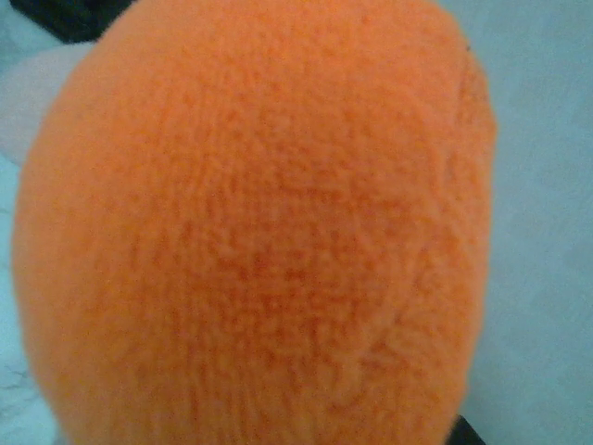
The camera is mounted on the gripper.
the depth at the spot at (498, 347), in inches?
14
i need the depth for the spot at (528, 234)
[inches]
12
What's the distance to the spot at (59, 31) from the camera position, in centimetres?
28
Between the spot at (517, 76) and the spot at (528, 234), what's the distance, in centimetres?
13
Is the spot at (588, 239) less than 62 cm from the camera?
yes
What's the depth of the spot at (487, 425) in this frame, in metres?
0.38
